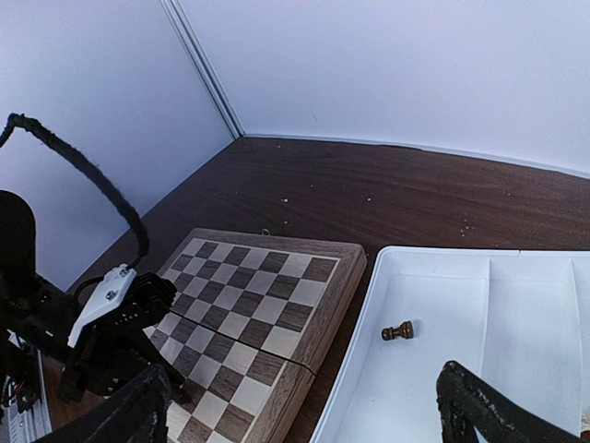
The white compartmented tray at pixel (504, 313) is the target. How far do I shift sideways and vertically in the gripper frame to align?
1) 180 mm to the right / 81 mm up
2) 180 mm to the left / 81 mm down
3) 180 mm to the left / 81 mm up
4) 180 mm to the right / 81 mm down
4
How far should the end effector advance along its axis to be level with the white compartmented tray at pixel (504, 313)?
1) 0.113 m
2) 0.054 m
1
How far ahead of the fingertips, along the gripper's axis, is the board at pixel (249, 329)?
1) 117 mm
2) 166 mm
2
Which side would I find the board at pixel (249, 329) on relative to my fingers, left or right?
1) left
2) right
1
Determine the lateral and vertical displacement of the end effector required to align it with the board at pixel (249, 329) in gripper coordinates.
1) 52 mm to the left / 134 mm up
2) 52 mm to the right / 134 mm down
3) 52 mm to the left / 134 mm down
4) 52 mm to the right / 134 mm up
3
